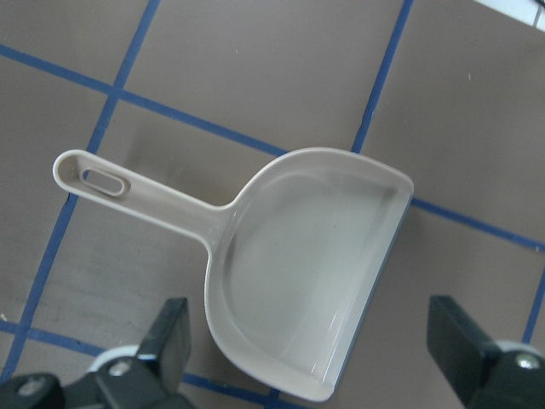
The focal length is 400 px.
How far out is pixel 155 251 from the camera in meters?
0.376

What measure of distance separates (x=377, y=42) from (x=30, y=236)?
0.388 metres

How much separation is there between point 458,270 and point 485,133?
0.489ft

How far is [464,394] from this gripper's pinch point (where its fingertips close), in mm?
63

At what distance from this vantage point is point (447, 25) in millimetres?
424

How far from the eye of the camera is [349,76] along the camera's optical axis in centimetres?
40.8

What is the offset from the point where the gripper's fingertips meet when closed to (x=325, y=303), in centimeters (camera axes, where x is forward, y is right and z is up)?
(23.2, 3.4, -6.0)

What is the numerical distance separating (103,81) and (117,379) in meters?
0.350

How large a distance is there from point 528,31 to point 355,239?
0.993ft

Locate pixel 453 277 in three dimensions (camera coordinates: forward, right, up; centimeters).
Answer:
(41.3, 18.0, -7.7)

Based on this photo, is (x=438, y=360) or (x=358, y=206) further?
(x=358, y=206)

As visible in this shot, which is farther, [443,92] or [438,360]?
[443,92]

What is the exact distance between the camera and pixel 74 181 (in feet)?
1.018

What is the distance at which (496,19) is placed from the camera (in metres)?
0.432

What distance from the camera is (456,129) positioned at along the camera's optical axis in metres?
0.420

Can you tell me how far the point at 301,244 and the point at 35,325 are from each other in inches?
10.09

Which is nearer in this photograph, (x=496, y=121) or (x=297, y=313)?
(x=297, y=313)

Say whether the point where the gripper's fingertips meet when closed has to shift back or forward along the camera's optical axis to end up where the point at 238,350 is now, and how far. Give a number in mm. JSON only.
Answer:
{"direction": "forward", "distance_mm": 191}

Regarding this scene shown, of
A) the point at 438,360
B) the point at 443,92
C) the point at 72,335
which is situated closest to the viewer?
the point at 438,360

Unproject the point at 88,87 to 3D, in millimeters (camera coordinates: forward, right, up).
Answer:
(375, -180, 109)

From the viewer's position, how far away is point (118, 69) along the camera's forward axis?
379 millimetres

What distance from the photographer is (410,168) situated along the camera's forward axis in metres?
0.412

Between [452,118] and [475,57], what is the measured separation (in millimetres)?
73

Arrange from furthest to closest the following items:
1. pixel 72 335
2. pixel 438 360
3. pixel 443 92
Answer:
pixel 443 92 > pixel 72 335 > pixel 438 360

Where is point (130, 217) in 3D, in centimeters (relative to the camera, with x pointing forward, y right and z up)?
(37.5, -14.0, -1.4)

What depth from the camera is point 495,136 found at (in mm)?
425

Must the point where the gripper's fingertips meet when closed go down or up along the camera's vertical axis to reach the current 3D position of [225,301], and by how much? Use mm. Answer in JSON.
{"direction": "down", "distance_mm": 55}
